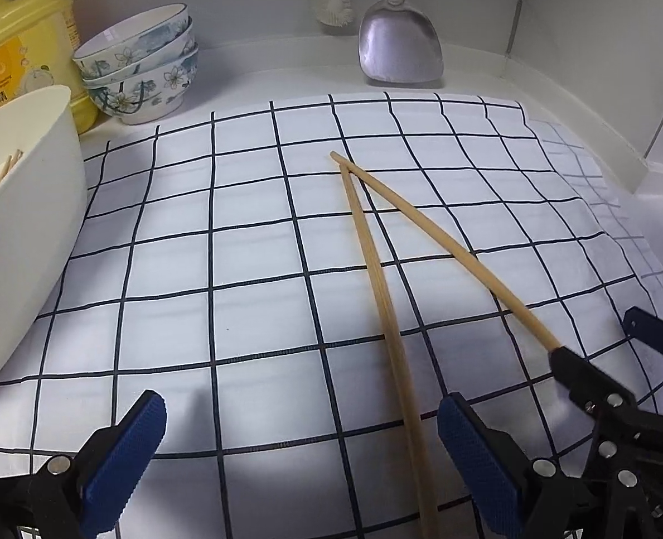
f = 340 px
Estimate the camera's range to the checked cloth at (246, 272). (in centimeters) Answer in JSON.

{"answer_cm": 16.6}

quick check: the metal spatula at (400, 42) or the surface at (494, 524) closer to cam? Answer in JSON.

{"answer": "surface at (494, 524)"}

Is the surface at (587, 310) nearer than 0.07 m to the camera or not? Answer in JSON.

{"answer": false}

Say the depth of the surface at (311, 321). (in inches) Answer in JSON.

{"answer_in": 5.9}

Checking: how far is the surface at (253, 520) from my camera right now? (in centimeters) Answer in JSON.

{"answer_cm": 9.7}

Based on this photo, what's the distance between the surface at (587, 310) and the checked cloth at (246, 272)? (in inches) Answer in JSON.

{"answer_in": 7.8}

